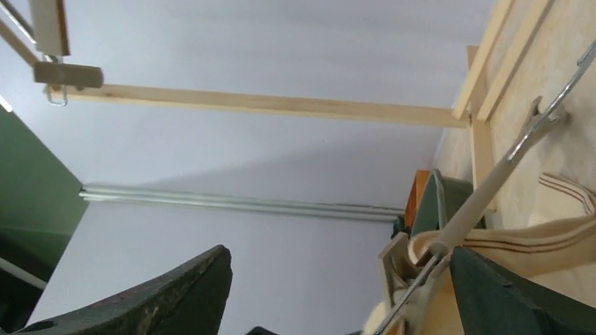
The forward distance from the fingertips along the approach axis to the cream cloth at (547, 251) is 0.041 m.
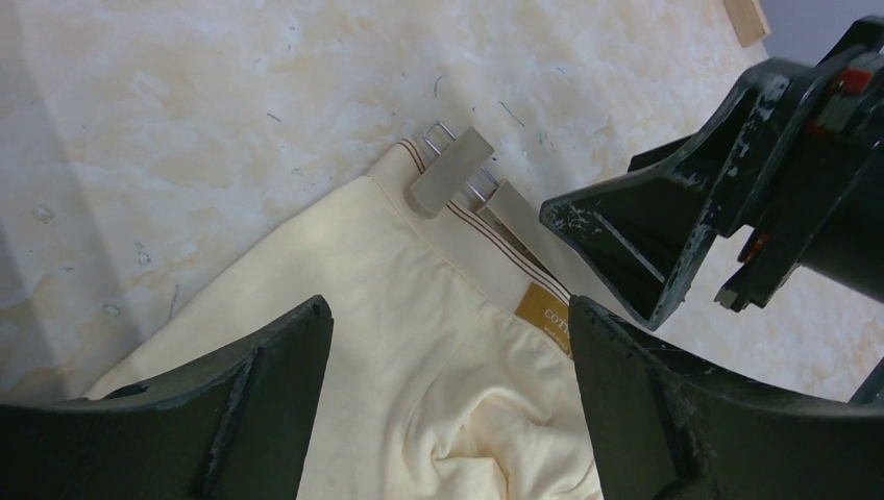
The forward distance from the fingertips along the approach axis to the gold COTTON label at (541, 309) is 0.056 m.
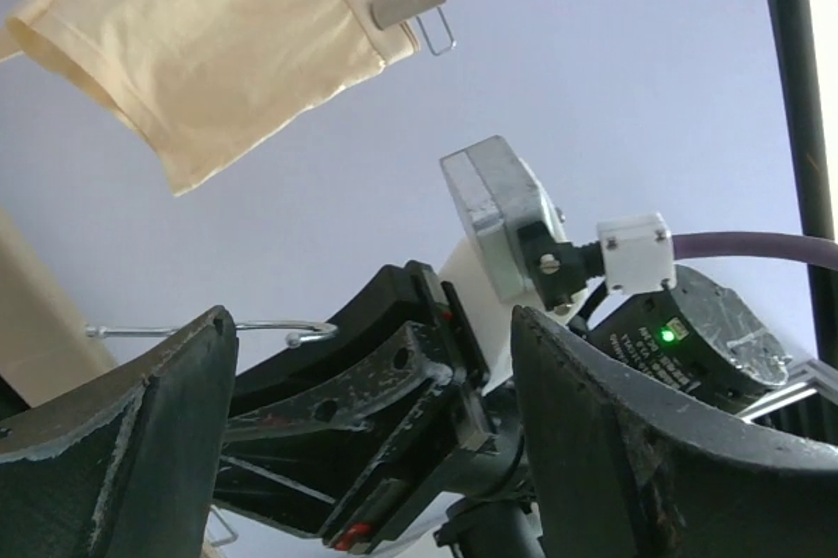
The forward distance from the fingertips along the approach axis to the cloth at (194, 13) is 0.307 m.
